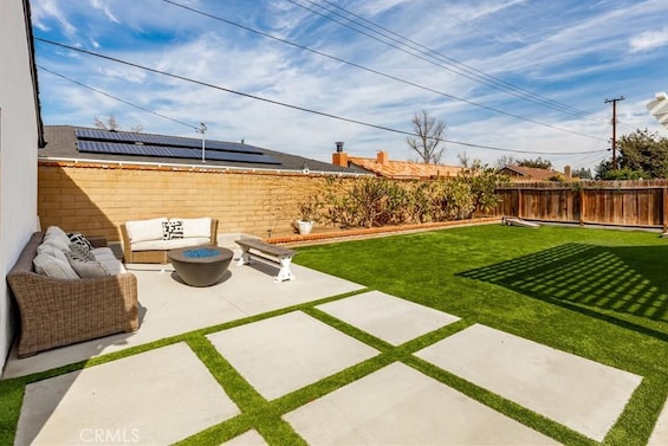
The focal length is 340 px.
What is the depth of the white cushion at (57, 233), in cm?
535.2
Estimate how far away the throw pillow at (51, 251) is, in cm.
404.7
